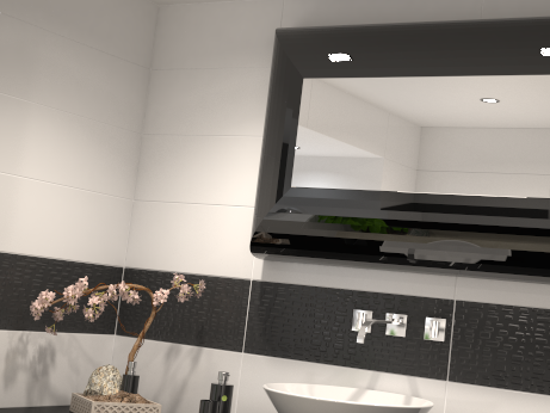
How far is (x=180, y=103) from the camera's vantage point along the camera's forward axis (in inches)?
174

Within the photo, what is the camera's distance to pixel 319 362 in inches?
153

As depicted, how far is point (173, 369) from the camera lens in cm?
425

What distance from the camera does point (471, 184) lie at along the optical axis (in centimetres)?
337

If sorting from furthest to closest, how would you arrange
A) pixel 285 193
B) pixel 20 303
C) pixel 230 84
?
pixel 230 84 > pixel 20 303 > pixel 285 193

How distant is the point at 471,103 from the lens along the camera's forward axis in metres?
3.40

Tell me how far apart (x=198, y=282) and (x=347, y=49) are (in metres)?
1.15

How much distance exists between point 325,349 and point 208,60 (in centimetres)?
131

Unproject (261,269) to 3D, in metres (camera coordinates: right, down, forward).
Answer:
(-0.05, 0.24, 4.08)

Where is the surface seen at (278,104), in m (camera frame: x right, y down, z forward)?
(0.01, -0.37, 3.85)

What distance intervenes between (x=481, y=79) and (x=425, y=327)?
89 centimetres

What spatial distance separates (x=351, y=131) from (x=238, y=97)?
0.76 meters

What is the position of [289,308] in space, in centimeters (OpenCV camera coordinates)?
(6, 38, 399)

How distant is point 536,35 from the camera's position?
335 centimetres

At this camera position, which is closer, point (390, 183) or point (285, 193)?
point (390, 183)

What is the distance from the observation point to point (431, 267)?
11.7 ft

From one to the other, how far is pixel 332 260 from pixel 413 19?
3.08ft

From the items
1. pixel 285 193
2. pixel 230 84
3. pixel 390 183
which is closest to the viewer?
pixel 390 183

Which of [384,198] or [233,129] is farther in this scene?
[233,129]

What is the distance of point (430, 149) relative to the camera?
3.47 meters

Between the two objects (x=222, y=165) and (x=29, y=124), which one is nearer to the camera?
(x=29, y=124)

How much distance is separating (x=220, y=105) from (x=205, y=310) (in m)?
0.83

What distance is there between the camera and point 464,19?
3749 mm
